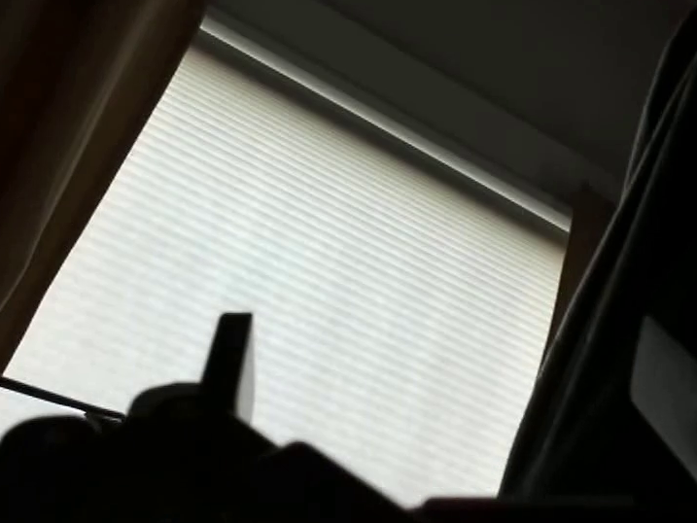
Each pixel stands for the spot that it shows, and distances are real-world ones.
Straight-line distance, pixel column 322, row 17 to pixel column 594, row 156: 0.7 m.
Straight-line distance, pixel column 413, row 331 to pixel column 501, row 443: 0.3 m.
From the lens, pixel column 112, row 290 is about 1.2 m away.
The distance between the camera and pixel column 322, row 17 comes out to 1.4 m.
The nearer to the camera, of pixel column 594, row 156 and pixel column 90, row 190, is pixel column 90, row 190.
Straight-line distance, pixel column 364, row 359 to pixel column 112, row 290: 0.5 m.
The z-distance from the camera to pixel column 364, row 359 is 1.3 m.
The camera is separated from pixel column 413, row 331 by 1.4 m.
